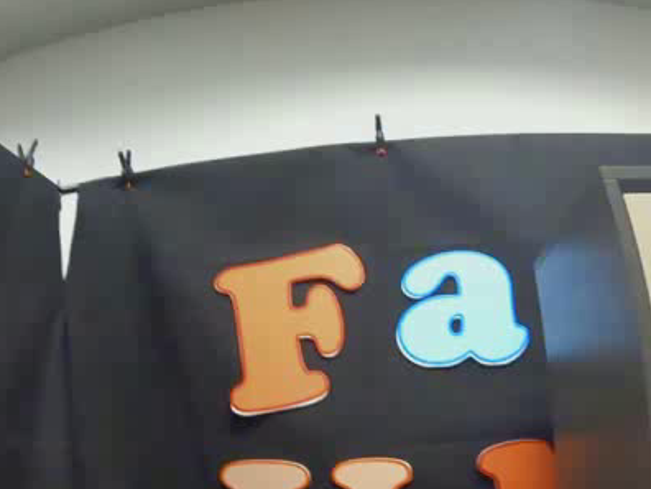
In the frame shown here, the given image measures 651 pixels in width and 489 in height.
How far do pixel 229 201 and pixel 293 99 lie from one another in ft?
1.924

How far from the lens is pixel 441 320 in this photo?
0.845 meters

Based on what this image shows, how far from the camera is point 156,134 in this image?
1.390 meters

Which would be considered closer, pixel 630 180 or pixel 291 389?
pixel 630 180

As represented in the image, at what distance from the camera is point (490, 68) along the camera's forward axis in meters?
1.434

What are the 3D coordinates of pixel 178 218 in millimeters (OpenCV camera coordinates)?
(-271, -61, 949)

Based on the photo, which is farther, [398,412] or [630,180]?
[398,412]

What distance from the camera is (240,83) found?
4.700 ft

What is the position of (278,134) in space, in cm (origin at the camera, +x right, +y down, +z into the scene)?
(-12.1, -33.5, 137.0)

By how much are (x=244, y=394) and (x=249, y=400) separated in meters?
0.015

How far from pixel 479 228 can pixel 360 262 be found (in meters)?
0.231

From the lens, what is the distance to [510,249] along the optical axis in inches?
36.02

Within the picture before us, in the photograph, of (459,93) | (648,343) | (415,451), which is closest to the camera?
(648,343)

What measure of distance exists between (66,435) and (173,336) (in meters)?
0.302

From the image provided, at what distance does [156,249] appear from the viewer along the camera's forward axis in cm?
92.7

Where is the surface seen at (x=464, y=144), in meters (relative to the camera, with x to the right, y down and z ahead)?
(0.271, -0.230, 0.998)

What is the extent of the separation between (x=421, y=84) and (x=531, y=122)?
0.328 meters

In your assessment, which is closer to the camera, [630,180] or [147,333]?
[630,180]

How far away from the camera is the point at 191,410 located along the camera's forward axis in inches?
32.57

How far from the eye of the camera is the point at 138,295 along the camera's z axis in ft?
2.980

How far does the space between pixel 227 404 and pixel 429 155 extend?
63.7 centimetres

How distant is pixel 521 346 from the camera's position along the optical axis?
82.2cm

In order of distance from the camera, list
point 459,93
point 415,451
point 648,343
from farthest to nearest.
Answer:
point 459,93 > point 415,451 > point 648,343
